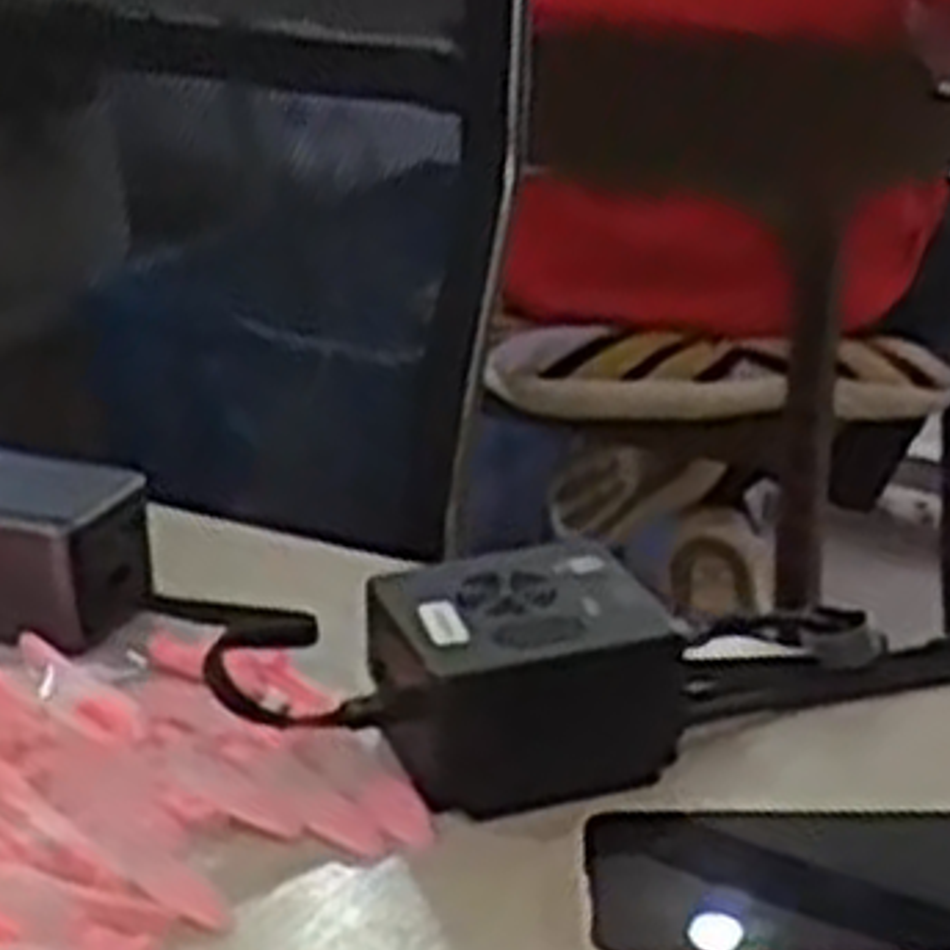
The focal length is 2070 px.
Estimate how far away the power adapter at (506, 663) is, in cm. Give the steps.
Endpoints: (367, 668), (685, 668)
Physical span ~ 9.3 cm
Span in pixels = 685 - 367 = 318 px
Distance from the camera = focal length * physical span / span in pixels = 2070 * 9.3 / 318 = 60.5 cm
